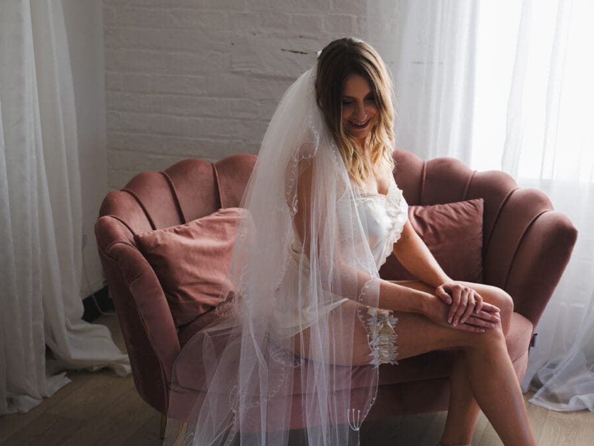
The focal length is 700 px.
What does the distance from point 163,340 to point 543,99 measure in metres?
1.58

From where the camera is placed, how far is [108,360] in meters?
2.56

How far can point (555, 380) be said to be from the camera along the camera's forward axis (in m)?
2.51

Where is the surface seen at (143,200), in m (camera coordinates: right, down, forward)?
(-0.48, -0.07, 2.21)

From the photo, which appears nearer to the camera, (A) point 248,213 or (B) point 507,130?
(A) point 248,213

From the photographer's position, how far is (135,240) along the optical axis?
202 centimetres

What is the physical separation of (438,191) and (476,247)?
0.88 ft

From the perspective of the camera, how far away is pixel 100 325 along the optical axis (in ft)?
9.02

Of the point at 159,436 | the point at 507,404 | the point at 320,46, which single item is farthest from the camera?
the point at 320,46

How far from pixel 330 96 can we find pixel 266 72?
3.36 feet

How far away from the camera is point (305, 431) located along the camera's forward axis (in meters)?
2.13

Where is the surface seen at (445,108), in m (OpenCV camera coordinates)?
(0.55, -0.42, 2.59)

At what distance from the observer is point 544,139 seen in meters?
2.48

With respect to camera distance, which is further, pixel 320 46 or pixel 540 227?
pixel 320 46

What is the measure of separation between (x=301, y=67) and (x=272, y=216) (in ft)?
3.45

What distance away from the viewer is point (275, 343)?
1851 millimetres

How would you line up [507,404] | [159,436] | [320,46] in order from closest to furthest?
[507,404] < [159,436] < [320,46]

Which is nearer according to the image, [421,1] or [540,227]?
[540,227]

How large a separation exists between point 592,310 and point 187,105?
5.72 ft

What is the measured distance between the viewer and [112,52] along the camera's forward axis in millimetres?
2900

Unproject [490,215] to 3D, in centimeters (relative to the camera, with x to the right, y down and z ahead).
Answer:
(65, -2, 234)

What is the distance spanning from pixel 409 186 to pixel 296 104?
74 centimetres

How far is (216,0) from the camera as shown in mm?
2754
